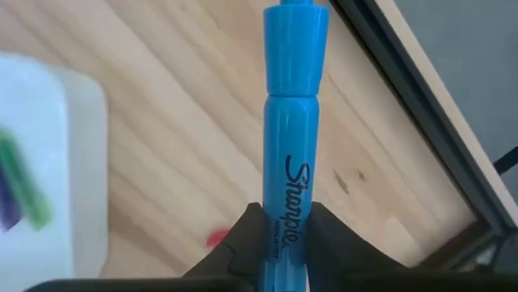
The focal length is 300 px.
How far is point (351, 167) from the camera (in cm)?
28.1
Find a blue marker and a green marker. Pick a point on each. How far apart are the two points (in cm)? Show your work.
Blue marker: pixel (296, 19), depth ~ 8.2 cm
Green marker: pixel (28, 196), depth ~ 24.7 cm
Offset in the image plane ~ 21.0 cm
Depth offset = 24.7 - 8.2 = 16.5 cm
Distance = sqrt(offset in the image plane**2 + depth offset**2) = sqrt(21.0**2 + 16.5**2) = 26.7 cm
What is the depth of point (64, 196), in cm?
25.1
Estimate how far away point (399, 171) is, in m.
0.288
